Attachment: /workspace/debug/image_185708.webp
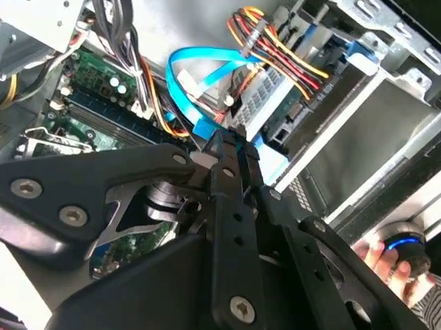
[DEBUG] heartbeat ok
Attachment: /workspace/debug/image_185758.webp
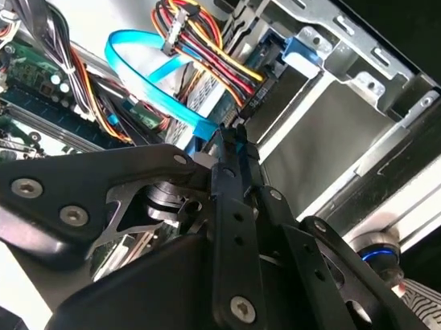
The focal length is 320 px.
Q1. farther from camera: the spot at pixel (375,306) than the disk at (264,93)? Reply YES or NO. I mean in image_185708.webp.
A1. NO

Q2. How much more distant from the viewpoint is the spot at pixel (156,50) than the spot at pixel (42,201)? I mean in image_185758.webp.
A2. 8.7 inches

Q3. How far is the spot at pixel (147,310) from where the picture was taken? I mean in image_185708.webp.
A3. 2.4 inches

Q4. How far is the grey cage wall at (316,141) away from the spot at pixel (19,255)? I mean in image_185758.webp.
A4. 8.6 inches

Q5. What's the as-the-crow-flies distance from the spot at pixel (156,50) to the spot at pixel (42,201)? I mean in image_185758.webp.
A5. 9.8 inches

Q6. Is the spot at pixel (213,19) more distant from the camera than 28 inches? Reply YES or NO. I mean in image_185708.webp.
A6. NO

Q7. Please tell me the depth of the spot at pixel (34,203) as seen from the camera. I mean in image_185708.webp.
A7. 2.6 inches

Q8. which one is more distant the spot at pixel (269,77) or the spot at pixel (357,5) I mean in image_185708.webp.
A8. The spot at pixel (269,77)

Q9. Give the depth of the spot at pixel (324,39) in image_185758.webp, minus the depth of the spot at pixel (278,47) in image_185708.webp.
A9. -1.5 inches

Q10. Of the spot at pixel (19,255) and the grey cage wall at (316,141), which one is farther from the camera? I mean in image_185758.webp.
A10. The grey cage wall at (316,141)

